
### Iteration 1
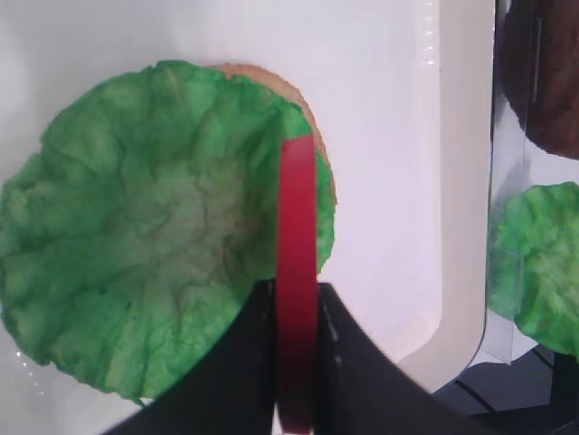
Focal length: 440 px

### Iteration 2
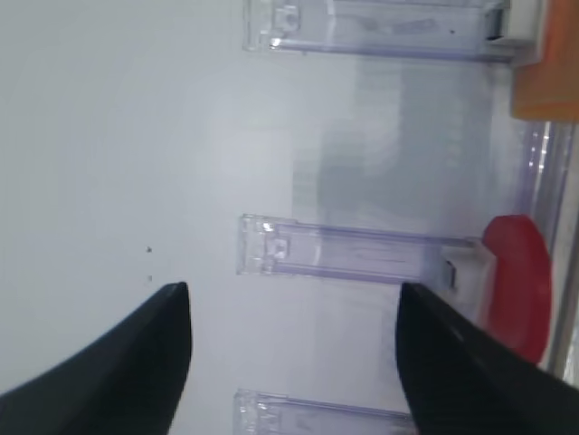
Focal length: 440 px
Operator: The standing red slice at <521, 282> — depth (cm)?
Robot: 20.2
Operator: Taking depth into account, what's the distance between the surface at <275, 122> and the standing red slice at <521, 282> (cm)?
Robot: 15.8
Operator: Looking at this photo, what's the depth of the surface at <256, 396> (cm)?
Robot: 31.2
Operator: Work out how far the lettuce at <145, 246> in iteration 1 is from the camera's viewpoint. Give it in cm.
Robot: 14.9
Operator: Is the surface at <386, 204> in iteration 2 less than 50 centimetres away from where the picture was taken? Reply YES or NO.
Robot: YES
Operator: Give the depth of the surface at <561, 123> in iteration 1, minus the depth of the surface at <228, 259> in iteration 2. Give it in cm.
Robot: -9.3
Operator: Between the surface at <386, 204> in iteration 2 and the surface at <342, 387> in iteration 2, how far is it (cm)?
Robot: 13.0
